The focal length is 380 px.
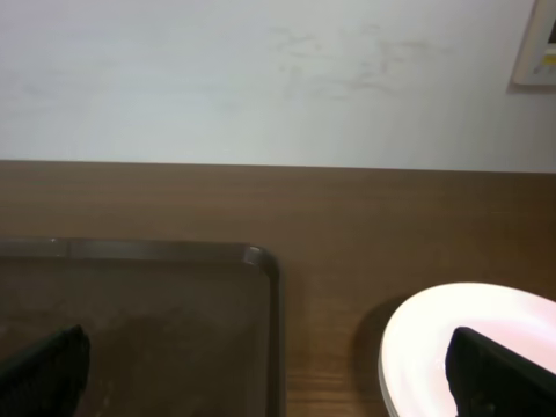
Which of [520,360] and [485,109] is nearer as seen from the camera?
[520,360]

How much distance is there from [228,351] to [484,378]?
24.6 cm

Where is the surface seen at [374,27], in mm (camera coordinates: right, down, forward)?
(137, -258, 535)

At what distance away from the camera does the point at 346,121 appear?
0.601m

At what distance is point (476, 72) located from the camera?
566 mm

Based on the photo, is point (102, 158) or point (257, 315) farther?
point (102, 158)

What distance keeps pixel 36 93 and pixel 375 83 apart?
20.81 inches

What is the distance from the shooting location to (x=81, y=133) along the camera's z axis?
0.608m

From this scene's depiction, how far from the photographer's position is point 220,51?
0.549m

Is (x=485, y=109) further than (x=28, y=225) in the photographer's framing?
Yes

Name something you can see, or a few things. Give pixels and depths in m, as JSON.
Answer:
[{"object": "tray", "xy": [129, 312], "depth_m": 0.331}]

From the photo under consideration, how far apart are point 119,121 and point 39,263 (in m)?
0.290

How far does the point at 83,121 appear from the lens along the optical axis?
0.597m

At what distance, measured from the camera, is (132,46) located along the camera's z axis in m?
0.544

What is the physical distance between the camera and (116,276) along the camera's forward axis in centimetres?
37.4

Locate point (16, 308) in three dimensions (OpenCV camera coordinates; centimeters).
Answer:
(-23.7, 9.1, 33.0)

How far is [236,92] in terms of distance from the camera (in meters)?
0.577

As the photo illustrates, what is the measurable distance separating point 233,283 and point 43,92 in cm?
46.1
